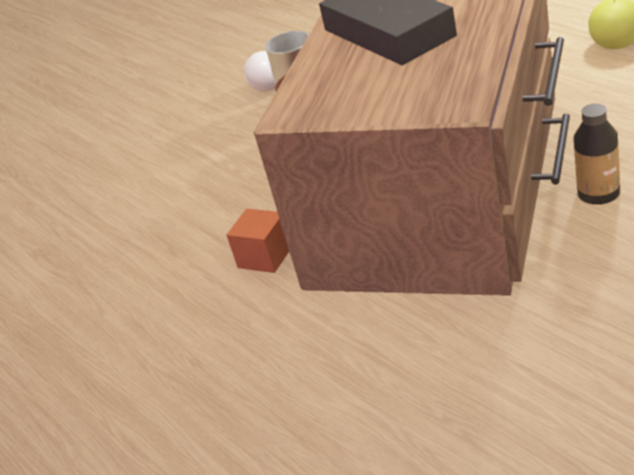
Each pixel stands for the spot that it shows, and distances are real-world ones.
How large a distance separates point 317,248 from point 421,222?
5.58 inches

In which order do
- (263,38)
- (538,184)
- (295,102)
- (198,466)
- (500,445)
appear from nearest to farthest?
(500,445) → (198,466) → (295,102) → (538,184) → (263,38)

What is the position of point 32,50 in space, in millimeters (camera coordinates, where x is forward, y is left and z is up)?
(2059, 583, 382)

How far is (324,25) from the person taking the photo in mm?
1290

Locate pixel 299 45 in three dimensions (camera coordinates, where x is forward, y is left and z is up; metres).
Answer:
(1.617, 0.028, 0.310)

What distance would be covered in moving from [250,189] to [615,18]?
1.993 feet

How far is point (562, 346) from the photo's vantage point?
3.603 ft

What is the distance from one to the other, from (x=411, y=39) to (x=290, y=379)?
0.418 meters

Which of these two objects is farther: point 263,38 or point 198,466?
point 263,38

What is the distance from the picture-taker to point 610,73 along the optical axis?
4.963 ft

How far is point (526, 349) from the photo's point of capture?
1106 millimetres

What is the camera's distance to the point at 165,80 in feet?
5.969

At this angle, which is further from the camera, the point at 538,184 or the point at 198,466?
the point at 538,184

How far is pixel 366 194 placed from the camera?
1.141 metres

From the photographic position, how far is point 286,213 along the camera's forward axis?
1.193m

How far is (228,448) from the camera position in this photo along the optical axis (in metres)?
1.087

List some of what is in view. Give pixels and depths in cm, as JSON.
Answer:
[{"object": "ball", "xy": [259, 72], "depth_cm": 165.8}, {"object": "box", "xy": [390, 26], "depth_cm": 117.9}]

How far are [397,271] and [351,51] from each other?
0.277 m
